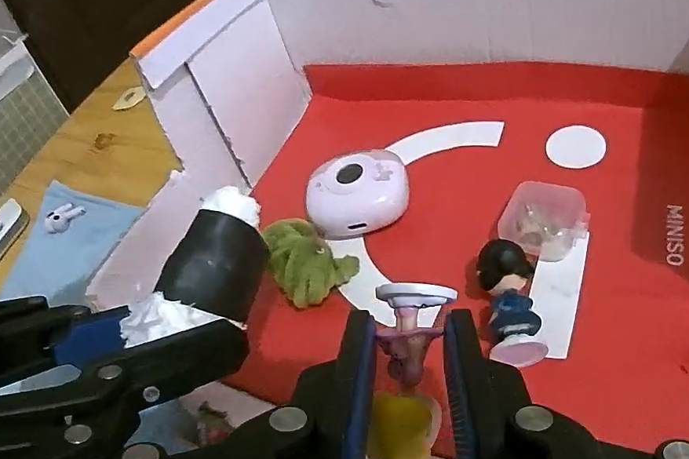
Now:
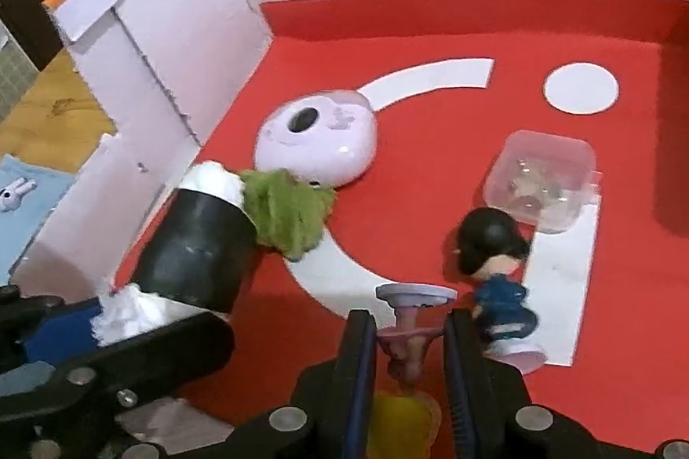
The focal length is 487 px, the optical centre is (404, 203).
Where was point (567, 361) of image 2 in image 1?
[563, 356]
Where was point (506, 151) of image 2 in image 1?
[515, 198]
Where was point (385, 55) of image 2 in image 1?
[412, 116]
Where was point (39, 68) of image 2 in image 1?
[66, 102]
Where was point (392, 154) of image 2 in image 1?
[421, 199]
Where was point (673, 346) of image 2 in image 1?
[645, 344]
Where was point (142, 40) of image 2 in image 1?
[208, 92]
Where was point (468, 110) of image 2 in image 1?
[483, 164]
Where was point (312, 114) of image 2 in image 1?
[357, 169]
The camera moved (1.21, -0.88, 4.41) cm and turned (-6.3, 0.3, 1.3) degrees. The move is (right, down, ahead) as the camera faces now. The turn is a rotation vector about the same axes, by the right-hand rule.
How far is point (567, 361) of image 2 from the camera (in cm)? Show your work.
Same point in image 1: (563, 356)
Lens distortion: too large to triangulate
Depth by eye ~ 12.8 cm
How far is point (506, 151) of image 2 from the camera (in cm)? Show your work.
Same point in image 1: (515, 198)
Lens distortion: small
Corrected for the turn = (515, 198) rotated by (6.3, -0.3, -1.3) degrees = (512, 142)
Shift in y = 142 - 151 = -9 px, too small to triangulate
Depth by eye ~ 16.9 cm
